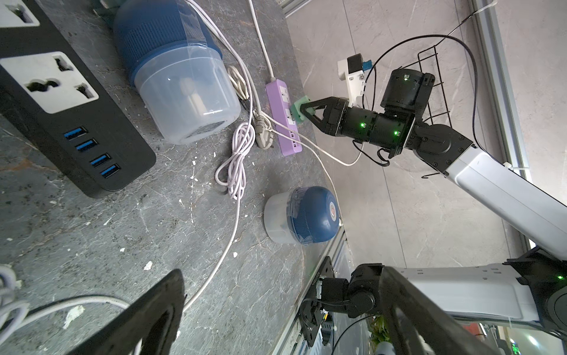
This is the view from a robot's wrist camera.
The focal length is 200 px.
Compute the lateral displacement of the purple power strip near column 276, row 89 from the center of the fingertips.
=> 13 mm left.
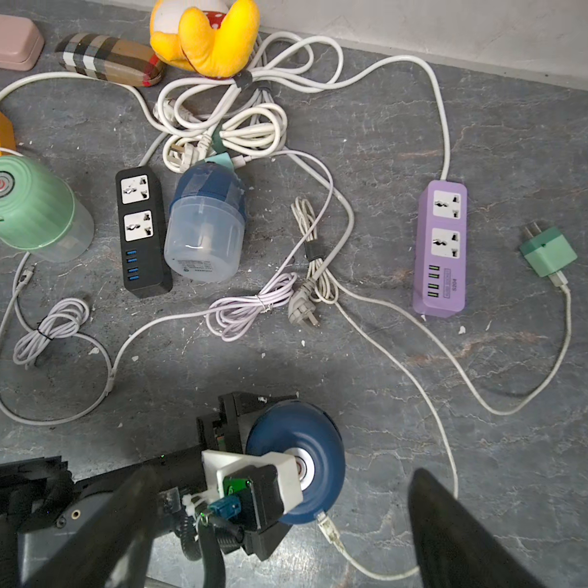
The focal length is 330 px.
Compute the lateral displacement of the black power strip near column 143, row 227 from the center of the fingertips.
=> 183 mm left.
